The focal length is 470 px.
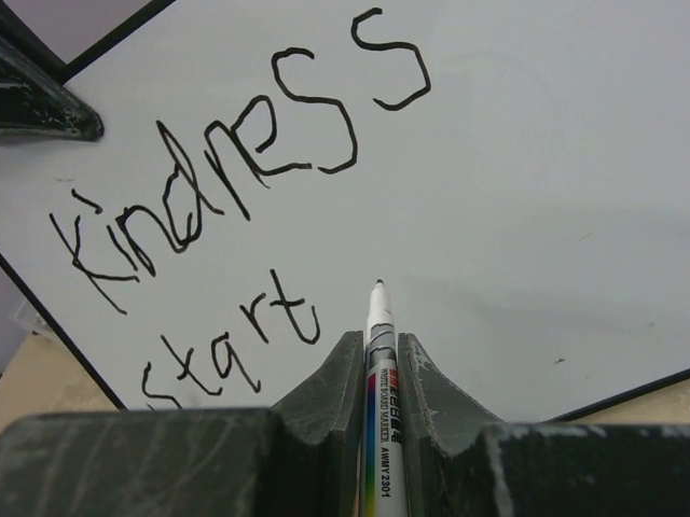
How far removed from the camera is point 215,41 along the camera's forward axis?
22.9 cm

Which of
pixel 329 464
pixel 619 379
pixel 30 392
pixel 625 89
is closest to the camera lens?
pixel 329 464

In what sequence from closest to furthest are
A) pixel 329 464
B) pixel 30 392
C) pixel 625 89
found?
pixel 329 464 → pixel 625 89 → pixel 30 392

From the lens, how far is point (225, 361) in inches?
11.28

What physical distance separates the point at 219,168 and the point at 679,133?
0.22 m

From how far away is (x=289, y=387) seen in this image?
28.3 centimetres

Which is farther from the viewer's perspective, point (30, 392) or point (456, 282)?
point (30, 392)

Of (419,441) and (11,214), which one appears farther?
(11,214)

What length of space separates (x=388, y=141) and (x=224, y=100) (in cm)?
8.4

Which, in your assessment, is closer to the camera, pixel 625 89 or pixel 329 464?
pixel 329 464

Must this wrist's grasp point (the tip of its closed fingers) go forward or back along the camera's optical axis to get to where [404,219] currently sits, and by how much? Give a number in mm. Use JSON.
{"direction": "forward", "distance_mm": 90}

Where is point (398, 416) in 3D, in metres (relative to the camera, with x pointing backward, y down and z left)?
(-0.104, 0.036, -0.012)

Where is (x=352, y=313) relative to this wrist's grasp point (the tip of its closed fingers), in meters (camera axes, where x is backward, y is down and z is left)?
(-0.112, 0.002, 0.008)

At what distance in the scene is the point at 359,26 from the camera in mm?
214

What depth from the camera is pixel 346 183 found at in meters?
0.24

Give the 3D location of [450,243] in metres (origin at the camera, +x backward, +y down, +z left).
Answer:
(-0.237, -0.007, -0.054)

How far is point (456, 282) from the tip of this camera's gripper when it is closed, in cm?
10.7

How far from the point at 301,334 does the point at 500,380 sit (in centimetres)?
11.6

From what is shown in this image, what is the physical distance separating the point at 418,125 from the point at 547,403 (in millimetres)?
168

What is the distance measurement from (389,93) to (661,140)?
0.13 metres

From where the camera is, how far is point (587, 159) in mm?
211

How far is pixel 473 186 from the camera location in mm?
226

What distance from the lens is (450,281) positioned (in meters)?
0.24

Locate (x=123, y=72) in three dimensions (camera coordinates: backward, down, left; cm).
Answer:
(-24.3, -9.2, 10.9)

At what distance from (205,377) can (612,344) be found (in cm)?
23.6

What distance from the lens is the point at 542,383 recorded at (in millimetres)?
249

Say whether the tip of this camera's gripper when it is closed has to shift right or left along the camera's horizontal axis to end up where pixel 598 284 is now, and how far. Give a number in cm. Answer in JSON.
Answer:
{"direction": "right", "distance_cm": 11.8}
